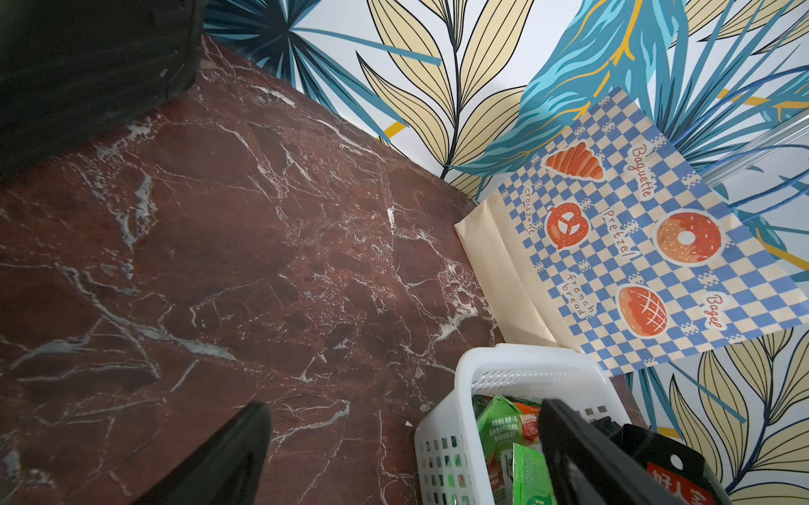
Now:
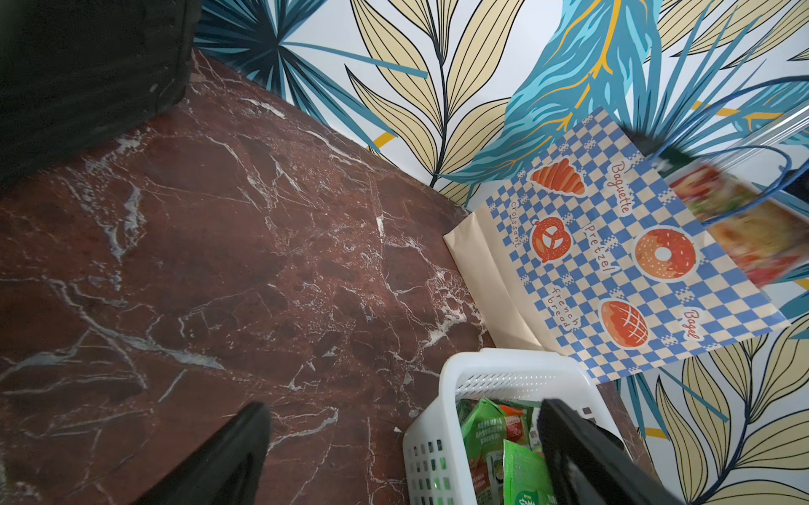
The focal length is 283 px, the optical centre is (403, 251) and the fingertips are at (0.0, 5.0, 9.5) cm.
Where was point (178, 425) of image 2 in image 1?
[191, 415]
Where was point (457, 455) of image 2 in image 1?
[474, 452]
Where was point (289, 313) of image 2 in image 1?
[300, 305]
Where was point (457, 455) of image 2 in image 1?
[474, 453]
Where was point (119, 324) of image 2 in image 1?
[132, 312]
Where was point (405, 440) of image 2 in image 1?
[417, 435]
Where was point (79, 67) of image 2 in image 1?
[88, 48]
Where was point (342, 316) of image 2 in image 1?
[353, 308]
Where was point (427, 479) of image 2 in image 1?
[440, 475]
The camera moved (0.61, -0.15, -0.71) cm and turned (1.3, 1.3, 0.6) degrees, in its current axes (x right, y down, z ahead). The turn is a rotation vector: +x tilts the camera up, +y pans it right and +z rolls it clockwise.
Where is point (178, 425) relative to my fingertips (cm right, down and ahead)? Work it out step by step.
In image 1: (191, 415)
Lens distortion: small
With the camera's turn undone = (191, 415) rotated by (-1.3, -1.3, -0.6) degrees = (180, 429)
Parallax in y = 429 - 425 = 4 px, too small to triangulate
Depth by eye ≈ 18.1 cm
Right of the camera ≈ -14.4 cm
Down from the camera ≈ 10.4 cm
Offset = (right, down, depth) - fingertips = (-14.4, 10.4, 18.1) - (0.0, 5.0, 9.5) = (-14.4, 5.4, 8.6) cm
Between the fingers? no
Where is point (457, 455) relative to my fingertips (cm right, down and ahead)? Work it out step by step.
In image 1: (474, 452)
Lens distortion: small
With the camera's turn undone = (474, 452) rotated by (-1.3, -1.3, -0.6) degrees = (470, 460)
Parallax in x = 470 - 457 = 13 px
Pixels from centre = 470 - 403 = 67 px
Depth = (focal length · move right - pixels from centre · move ahead) / parallax = (283 · 0.61 - 67 · (-0.71)) / 13 = (172.63 - (-47.57)) / 13 = 220.2 / 13 = 16.9 cm
Right of the camera ≈ 3.2 cm
Down from the camera ≈ 11.3 cm
Offset = (right, down, depth) - fingertips = (3.2, 11.3, 16.9) - (0.0, 5.0, 9.5) = (3.2, 6.3, 7.4) cm
Between the fingers? no
